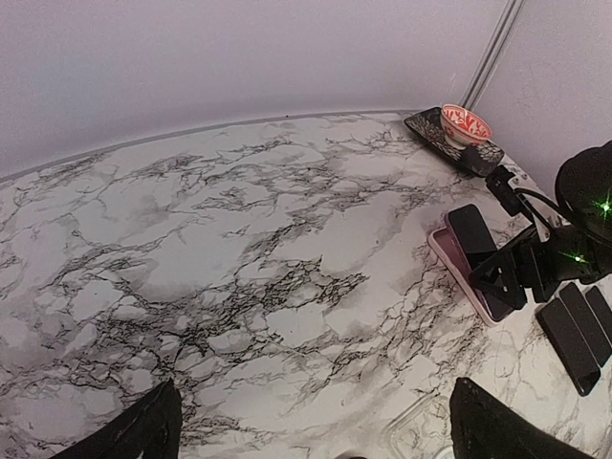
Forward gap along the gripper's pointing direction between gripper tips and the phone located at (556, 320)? about 21.1 cm
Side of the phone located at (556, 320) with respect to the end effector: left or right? right
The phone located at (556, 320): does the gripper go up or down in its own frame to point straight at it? down
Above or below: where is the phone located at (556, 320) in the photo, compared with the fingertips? above
